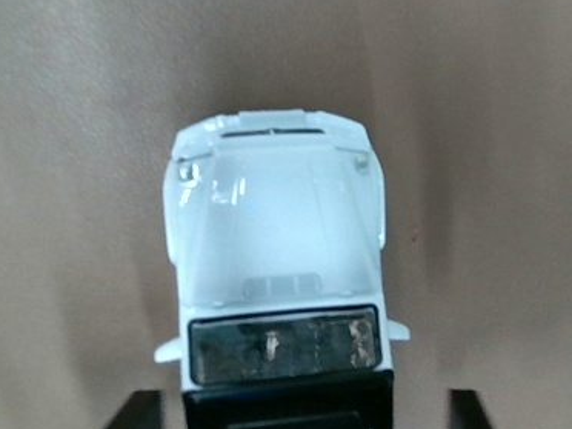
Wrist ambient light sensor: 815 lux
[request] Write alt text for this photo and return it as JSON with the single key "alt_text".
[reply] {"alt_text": "Top-down view of a white toy car with a black roof on a plain brown surface, with dark gripper tips at the bottom edge."}
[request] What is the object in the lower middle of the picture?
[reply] A white toy car with a black roof
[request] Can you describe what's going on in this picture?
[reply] A glossy white toy vehicle with a dark windshield and black roof is seen from above on a plain brownish surface. Its front end points toward the top of the picture, and its rear is cut off at the bottom. Two dark gripper tips show at the bottom edge, one on each side of it.
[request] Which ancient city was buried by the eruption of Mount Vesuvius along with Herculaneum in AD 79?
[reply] Pompeii was buried along with Herculaneum by the eruption of Mount Vesuvius in AD 79.
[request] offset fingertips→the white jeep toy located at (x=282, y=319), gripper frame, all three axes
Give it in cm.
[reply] 0.2 centimetres to the left; 3.7 centimetres up; 3.6 centimetres back
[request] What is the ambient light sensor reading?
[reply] 815 lux
